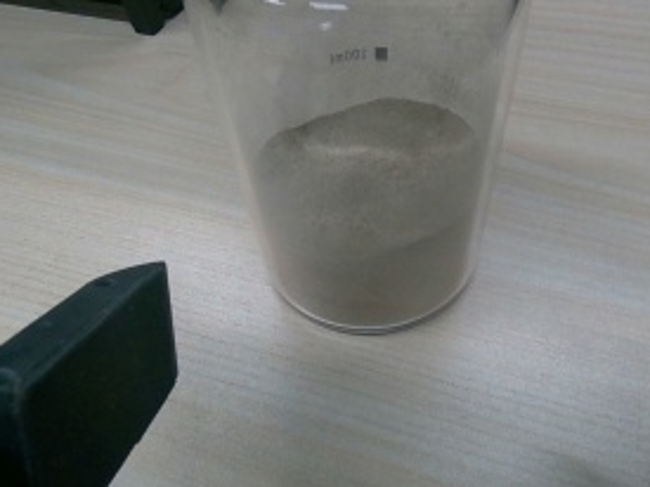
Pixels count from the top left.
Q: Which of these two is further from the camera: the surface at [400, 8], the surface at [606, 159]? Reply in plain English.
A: Depth comparison of the surface at [400, 8] and the surface at [606, 159]: the farther is the surface at [606, 159].
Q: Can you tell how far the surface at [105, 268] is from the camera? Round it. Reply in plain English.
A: The surface at [105, 268] is at a depth of 16 cm.
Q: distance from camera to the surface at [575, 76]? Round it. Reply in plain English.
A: The distance from the camera to the surface at [575, 76] comes out to 20 cm.
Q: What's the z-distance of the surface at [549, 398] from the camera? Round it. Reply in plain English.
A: The surface at [549, 398] sits 12 cm from the camera.
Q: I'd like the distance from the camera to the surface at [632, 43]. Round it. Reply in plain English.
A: Along the camera's viewing axis, the surface at [632, 43] is 21 cm out.
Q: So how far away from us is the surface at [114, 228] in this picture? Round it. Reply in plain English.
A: The z-distance from the camera to the surface at [114, 228] is 17 cm.
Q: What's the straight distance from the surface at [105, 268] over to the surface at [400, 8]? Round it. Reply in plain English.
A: As the crow flies, the surface at [105, 268] to the surface at [400, 8] is 12 cm.
